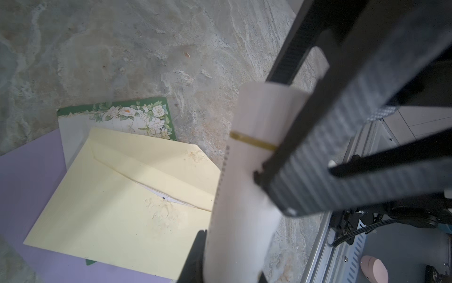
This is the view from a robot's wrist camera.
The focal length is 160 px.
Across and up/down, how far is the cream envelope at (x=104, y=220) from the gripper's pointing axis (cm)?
To line the gripper up with the cream envelope at (x=104, y=220) in its own frame, it should move 12.8 cm left and 6.0 cm down.
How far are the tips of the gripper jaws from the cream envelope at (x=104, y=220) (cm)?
Right now, the cream envelope is 15.7 cm from the gripper tips.
